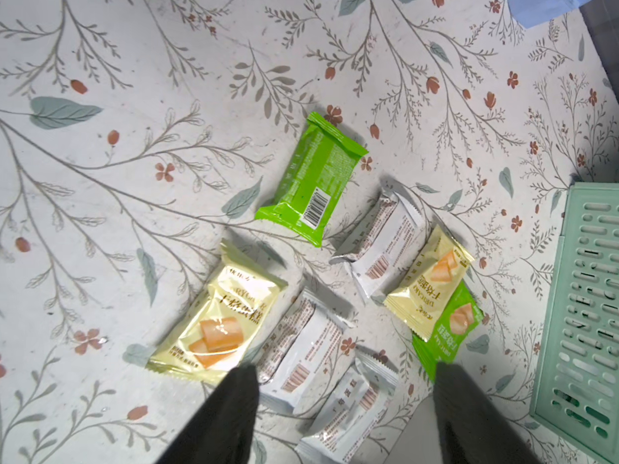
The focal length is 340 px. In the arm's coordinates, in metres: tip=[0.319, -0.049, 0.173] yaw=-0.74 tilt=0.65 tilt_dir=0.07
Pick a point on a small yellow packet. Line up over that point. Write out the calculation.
Small yellow packet: at (417, 301)
Spot straight below the gripper: (243, 274)
Error right in the picture ~ 0.143 m
Error up in the picture ~ -0.038 m
Picture right, in the arm's axes = (cos(yaw), sin(yaw)) = (cos(-0.74), sin(-0.74)) = (0.738, -0.674)
Picture up, in the arm's axes = (-sin(yaw), cos(yaw)) = (0.674, 0.738)
Move = error right * picture right + error up * picture up = 0.143 * (0.738, -0.674) + (-0.038) * (0.674, 0.738) = (0.080, -0.124) m
New position = tip + move = (0.319, -0.049) + (0.080, -0.124) = (0.399, -0.173) m
Distance to move = sqrt(0.080**2 + (-0.124)**2) = 0.148 m
Lined up to begin with (within 0.02 m)? 0.148 >= 0.02, so no
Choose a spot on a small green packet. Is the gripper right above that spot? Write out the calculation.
Small green packet: at (327, 154)
Spot straight below the gripper: (243, 274)
Error right in the picture ~ 0.062 m
Error up in the picture ~ 0.076 m
Picture right, in the arm's axes = (cos(yaw), sin(yaw)) = (cos(-0.74), sin(-0.74)) = (0.738, -0.674)
Picture up, in the arm's axes = (-sin(yaw), cos(yaw)) = (0.674, 0.738)
Move = error right * picture right + error up * picture up = 0.062 * (0.738, -0.674) + 0.076 * (0.674, 0.738) = (0.097, 0.014) m
New position = tip + move = (0.319, -0.049) + (0.097, 0.014) = (0.416, -0.035) m
Distance to move = sqrt(0.097**2 + 0.014**2) = 0.098 m
Lined up (within 0.02 m)? 0.098 >= 0.02, so no
